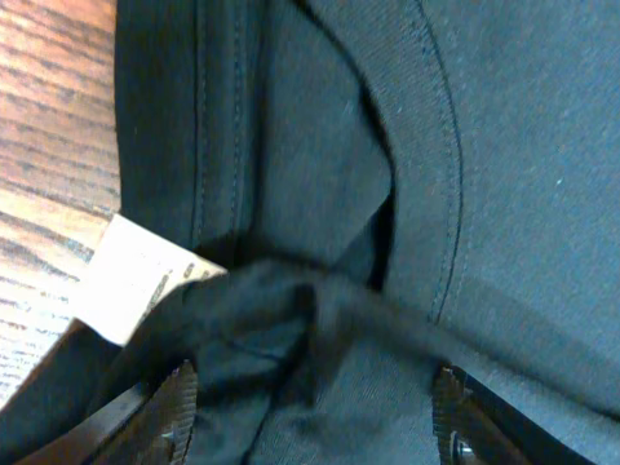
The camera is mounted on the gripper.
- Using the camera on the wrist, should the hand be nudged up or down to point right at the dark fabric at 455,150?
- up
- The dark fabric at 455,150: how far in front of the fingers, along the direction the hand points, in cm? A rough figure will do. Spell it out.
- four centimetres
- For alignment with the dark fabric at 455,150, what lateral step should the arm take, in cm? A rough figure will do. Spell it out.
- four centimetres right
